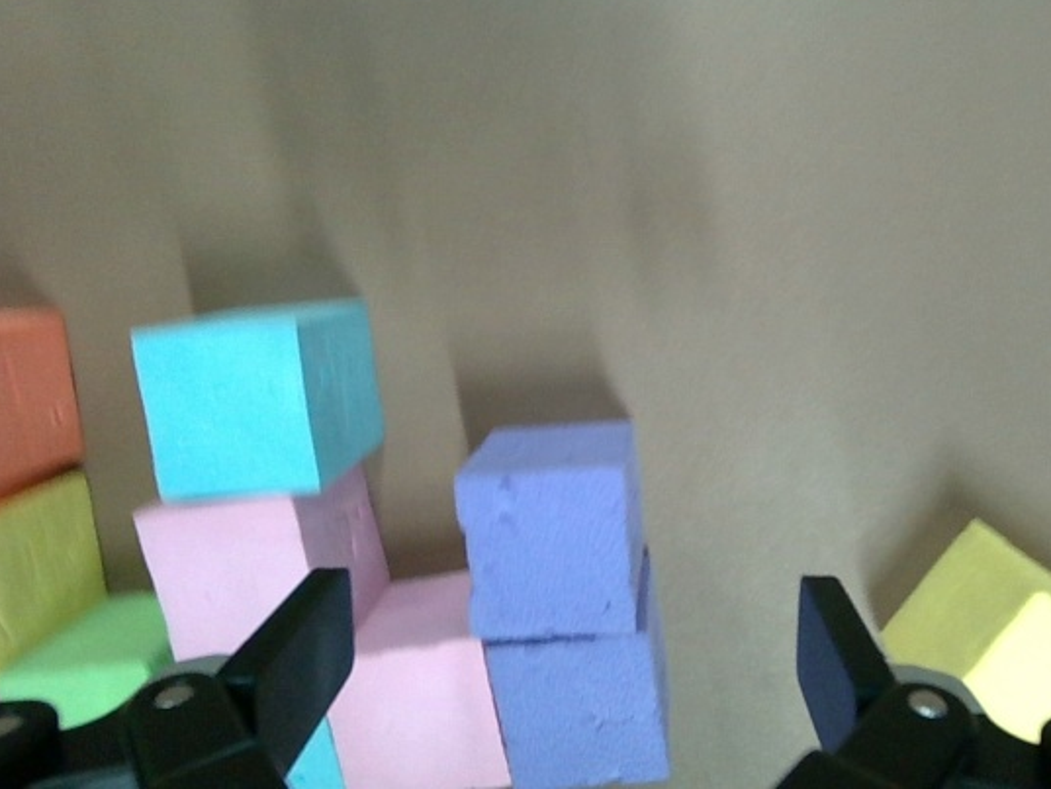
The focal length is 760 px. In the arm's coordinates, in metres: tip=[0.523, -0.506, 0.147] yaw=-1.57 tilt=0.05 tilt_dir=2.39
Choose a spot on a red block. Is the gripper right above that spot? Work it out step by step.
Red block: at (38, 441)
Going straight down, the gripper lands at: (602, 483)
Gap right in the picture ≈ -0.231 m
Gap up in the picture ≈ 0.003 m
Picture right, in the arm's axes = (cos(yaw), sin(yaw)) = (cos(-1.57), sin(-1.57)) = (0.001, -1.000)
Picture up, in the arm's axes = (-sin(yaw), cos(yaw)) = (1.000, 0.001)
Move = gap right * picture right + gap up * picture up = -0.231 * (0.001, -1.000) + 0.003 * (1.000, 0.001) = (0.003, 0.231) m
Target = tip + move = (0.523, -0.506) + (0.003, 0.231) = (0.526, -0.275) m
Distance to move = sqrt(0.003^2 + 0.231^2) = 0.231 m
Lined up (within 0.02 m)? 0.231 >= 0.02, so no
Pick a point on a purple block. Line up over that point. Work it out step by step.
Purple block: at (547, 494)
Going straight down, the gripper lands at: (602, 483)
Gap right in the picture ≈ -0.019 m
Gap up in the picture ≈ -0.004 m
Picture right, in the arm's axes = (cos(yaw), sin(yaw)) = (cos(-1.57), sin(-1.57)) = (0.001, -1.000)
Picture up, in the arm's axes = (-sin(yaw), cos(yaw)) = (1.000, 0.001)
Move = gap right * picture right + gap up * picture up = -0.019 * (0.001, -1.000) + (-0.004) * (1.000, 0.001) = (-0.004, 0.019) m
Target = tip + move = (0.523, -0.506) + (-0.004, 0.019) = (0.519, -0.487) m
Distance to move = sqrt((-0.004)^2 + 0.019^2) = 0.019 m
Already lined up (within 0.02 m)? 0.019 < 0.02, so yes
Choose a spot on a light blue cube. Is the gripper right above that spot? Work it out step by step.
Light blue cube: at (259, 398)
Going straight down, the gripper lands at: (602, 483)
Gap right in the picture ≈ -0.116 m
Gap up in the picture ≈ 0.029 m
Picture right, in the arm's axes = (cos(yaw), sin(yaw)) = (cos(-1.57), sin(-1.57)) = (0.001, -1.000)
Picture up, in the arm's axes = (-sin(yaw), cos(yaw)) = (1.000, 0.001)
Move = gap right * picture right + gap up * picture up = -0.116 * (0.001, -1.000) + 0.029 * (1.000, 0.001) = (0.029, 0.116) m
Target = tip + move = (0.523, -0.506) + (0.029, 0.116) = (0.552, -0.390) m
Distance to move = sqrt(0.029^2 + 0.116^2) = 0.120 m
Lined up (within 0.02 m)? 0.120 >= 0.02, so no
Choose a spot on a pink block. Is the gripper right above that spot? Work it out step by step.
Pink block: at (224, 562)
Going straight down, the gripper lands at: (602, 483)
Gap right in the picture ≈ -0.135 m
Gap up in the picture ≈ -0.031 m
Picture right, in the arm's axes = (cos(yaw), sin(yaw)) = (cos(-1.57), sin(-1.57)) = (0.001, -1.000)
Picture up, in the arm's axes = (-sin(yaw), cos(yaw)) = (1.000, 0.001)
Move = gap right * picture right + gap up * picture up = -0.135 * (0.001, -1.000) + (-0.031) * (1.000, 0.001) = (-0.031, 0.135) m
Target = tip + move = (0.523, -0.506) + (-0.031, 0.135) = (0.492, -0.371) m
Distance to move = sqrt((-0.031)^2 + 0.135^2) = 0.139 m
Lined up (within 0.02 m)? 0.139 >= 0.02, so no
